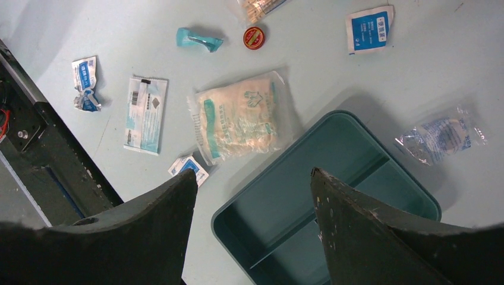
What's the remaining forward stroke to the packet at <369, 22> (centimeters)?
19.4
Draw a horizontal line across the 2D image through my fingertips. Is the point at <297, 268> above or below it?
Below
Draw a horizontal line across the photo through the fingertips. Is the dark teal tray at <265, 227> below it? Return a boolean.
True
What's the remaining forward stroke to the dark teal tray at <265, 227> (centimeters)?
4.1
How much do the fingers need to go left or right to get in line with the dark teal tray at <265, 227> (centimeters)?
1.5 to the right
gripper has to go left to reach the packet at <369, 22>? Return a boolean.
False
